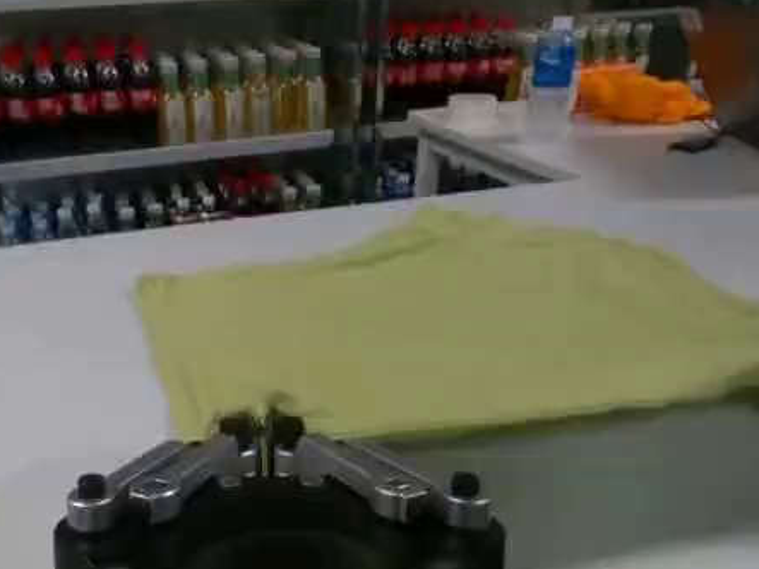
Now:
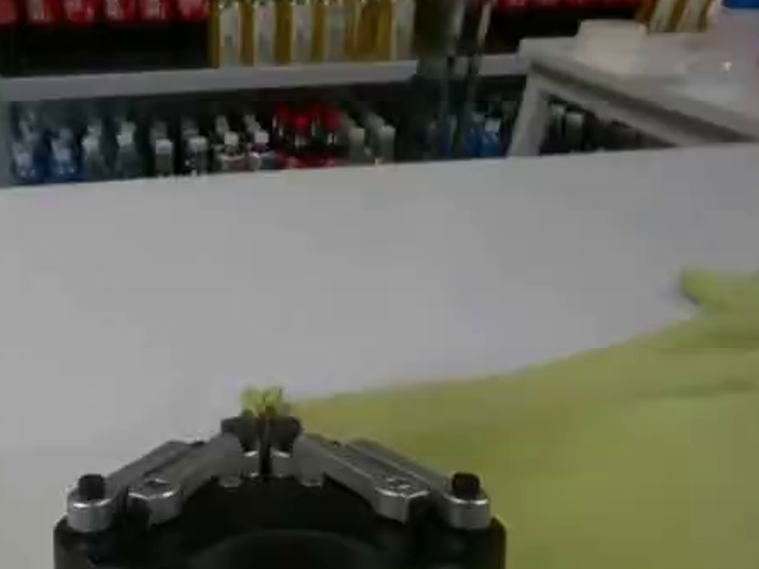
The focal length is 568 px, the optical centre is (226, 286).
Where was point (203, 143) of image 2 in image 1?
[160, 207]
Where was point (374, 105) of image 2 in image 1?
[304, 167]
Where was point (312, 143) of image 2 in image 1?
[252, 201]
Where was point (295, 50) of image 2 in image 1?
[230, 128]
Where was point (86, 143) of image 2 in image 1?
[60, 212]
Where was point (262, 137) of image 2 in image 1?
[210, 200]
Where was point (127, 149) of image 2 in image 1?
[96, 216]
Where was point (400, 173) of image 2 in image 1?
[282, 220]
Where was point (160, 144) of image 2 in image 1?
[123, 211]
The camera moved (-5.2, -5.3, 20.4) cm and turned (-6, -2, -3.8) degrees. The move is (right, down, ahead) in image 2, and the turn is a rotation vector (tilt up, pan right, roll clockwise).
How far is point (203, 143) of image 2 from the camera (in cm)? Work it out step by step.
Match in image 1: (160, 207)
Lens distortion: small
With the camera's turn undone = (160, 207) rotated by (6, 2, 3.8) degrees = (186, 142)
Parallax in x = 186 - 203 = -17 px
Pixels from centre = 186 - 226 = -40 px
Depth = (focal length · move right - pixels from centre · move ahead) / parallax = (568 · (-5.2) - (-40) · 20.4) / (-17) = (-2953.6 - (-816)) / (-17) = -2137.6 / (-17) = 125.7 cm
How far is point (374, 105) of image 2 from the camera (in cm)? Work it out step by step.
Match in image 1: (304, 167)
Lens distortion: small
With the camera's turn undone = (304, 167) rotated by (6, 2, 3.8) degrees = (337, 109)
Parallax in x = 337 - 374 = -37 px
Pixels from centre = 337 - 226 = 111 px
Depth = (focal length · move right - pixels from centre · move ahead) / parallax = (568 · (-5.2) - 111 · 20.4) / (-37) = (-2953.6 - 2264.4) / (-37) = -5218 / (-37) = 141.0 cm
